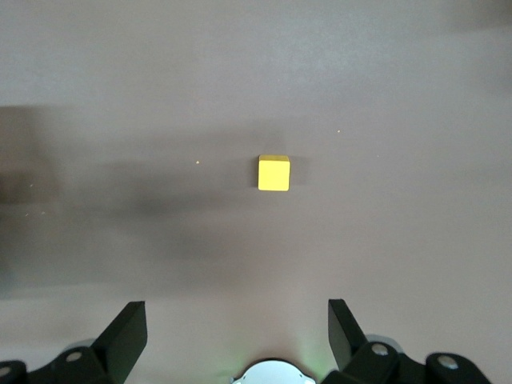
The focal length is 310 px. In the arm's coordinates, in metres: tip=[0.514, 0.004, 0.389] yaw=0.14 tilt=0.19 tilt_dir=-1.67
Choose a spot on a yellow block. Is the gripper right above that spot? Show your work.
Yellow block: pixel (274, 173)
Going straight down, the gripper lands at: (258, 165)
Error right in the picture ≈ 0.024 m
Error up in the picture ≈ -0.013 m
Picture right, in the arm's axes = (cos(yaw), sin(yaw)) = (cos(0.14), sin(0.14)) = (0.990, 0.140)
Picture up, in the arm's axes = (-sin(yaw), cos(yaw)) = (-0.140, 0.990)
Move = error right × picture right + error up × picture up = 0.024 × (0.990, 0.140) + (-0.013) × (-0.140, 0.990) = (0.026, -0.010) m
Goal = tip + move = (0.514, 0.004) + (0.026, -0.010) = (0.540, -0.006) m
Length of the move = √(0.026² + (-0.010)²) = 0.028 m
Lined up (within 0.02 m)? 0.028 ≥ 0.02, so no
